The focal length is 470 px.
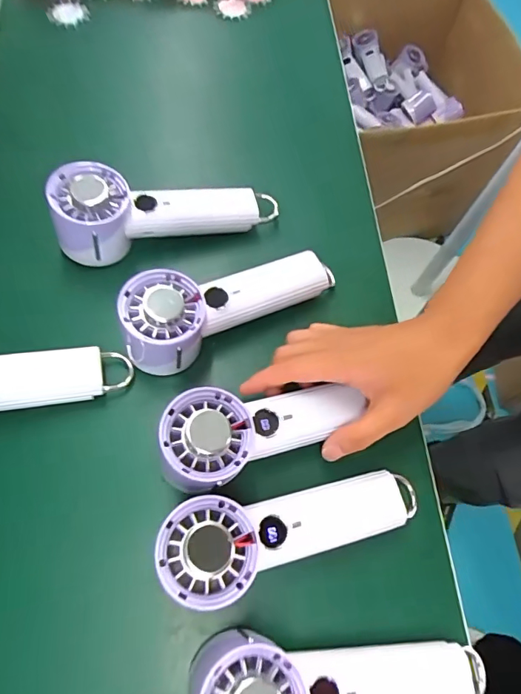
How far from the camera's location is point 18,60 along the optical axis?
0.536 m

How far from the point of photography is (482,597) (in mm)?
1062

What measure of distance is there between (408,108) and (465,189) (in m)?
0.244

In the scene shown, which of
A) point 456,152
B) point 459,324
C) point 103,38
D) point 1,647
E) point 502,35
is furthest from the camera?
point 502,35

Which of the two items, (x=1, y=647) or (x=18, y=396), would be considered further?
(x=1, y=647)

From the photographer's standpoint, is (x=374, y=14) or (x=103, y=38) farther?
(x=374, y=14)

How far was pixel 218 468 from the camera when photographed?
31.8 cm

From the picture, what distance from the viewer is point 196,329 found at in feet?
1.150

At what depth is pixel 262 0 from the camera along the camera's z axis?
1.965 feet

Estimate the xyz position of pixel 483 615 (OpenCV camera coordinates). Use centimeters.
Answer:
(49.6, 59.7, 104.5)

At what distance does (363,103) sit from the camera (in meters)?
1.201

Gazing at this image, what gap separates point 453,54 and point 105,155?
3.845 ft

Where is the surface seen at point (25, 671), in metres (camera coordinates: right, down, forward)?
(-0.234, 0.323, 0.469)

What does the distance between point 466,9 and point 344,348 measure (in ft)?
4.558

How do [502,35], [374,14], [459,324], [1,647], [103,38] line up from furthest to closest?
[502,35], [374,14], [103,38], [1,647], [459,324]

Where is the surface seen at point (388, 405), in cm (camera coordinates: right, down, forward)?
(9.1, 4.2, 33.4)

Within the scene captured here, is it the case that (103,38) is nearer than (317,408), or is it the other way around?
(317,408)

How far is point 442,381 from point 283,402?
11.6 centimetres

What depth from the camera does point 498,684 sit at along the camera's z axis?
700 mm

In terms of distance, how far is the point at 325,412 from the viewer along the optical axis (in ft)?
1.163

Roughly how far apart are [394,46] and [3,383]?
4.424 ft

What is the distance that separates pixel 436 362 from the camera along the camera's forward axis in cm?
33.2

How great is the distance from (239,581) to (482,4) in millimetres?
1587
